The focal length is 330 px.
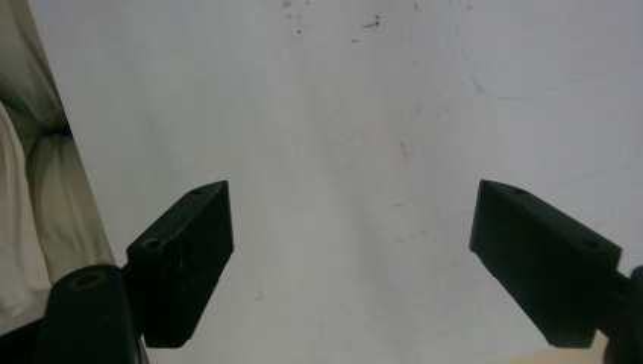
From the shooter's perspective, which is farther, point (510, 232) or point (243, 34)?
point (243, 34)

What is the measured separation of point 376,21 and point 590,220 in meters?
0.222

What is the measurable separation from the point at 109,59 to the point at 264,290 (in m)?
0.209

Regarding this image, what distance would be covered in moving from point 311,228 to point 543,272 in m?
0.187

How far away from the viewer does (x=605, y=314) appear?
65mm

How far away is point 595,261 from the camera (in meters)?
0.063

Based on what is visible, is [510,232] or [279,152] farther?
[279,152]

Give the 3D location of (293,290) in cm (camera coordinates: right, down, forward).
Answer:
(-2.1, 8.4, 25.4)

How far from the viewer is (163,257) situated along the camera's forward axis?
0.065 metres

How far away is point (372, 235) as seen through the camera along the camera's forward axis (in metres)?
0.252

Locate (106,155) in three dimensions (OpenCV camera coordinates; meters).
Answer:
(-0.162, -0.020, 0.248)

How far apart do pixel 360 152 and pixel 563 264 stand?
18.4 centimetres

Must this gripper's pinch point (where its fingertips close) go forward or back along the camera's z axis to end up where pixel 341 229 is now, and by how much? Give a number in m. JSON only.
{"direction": "forward", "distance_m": 0.139}

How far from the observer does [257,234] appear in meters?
0.251

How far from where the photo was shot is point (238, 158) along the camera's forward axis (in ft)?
0.812

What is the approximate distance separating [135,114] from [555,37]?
0.318m

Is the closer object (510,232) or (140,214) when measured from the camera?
(510,232)

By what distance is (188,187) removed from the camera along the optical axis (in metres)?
0.249

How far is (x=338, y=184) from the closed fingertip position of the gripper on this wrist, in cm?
13.7

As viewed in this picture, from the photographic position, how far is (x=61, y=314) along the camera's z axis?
54mm

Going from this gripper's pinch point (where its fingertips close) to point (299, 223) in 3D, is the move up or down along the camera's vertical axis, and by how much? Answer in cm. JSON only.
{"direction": "down", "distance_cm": 2.5}

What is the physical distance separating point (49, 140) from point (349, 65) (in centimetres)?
38.4

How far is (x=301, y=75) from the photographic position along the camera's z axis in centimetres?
24.4

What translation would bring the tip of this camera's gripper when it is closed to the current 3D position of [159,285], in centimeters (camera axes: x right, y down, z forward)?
(-4.1, 1.4, -4.6)

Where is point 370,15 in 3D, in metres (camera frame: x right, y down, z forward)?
(0.037, -0.122, 0.241)
